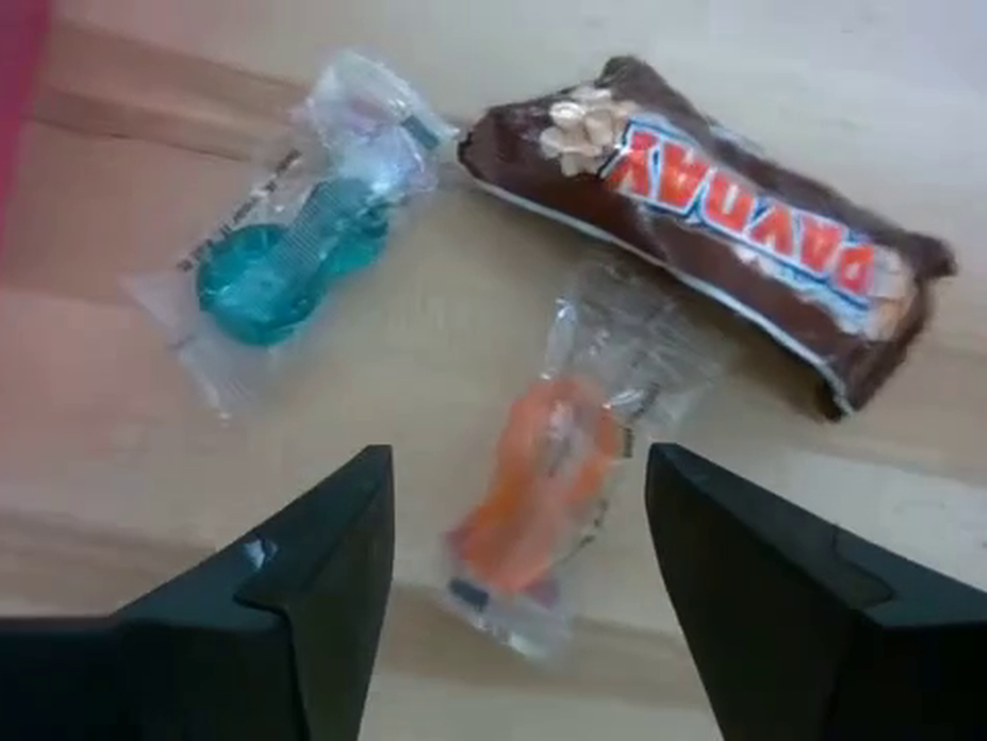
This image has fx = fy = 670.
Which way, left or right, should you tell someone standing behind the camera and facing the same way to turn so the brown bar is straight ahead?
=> Right.
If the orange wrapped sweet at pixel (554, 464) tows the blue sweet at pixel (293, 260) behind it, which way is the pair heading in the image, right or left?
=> Right.
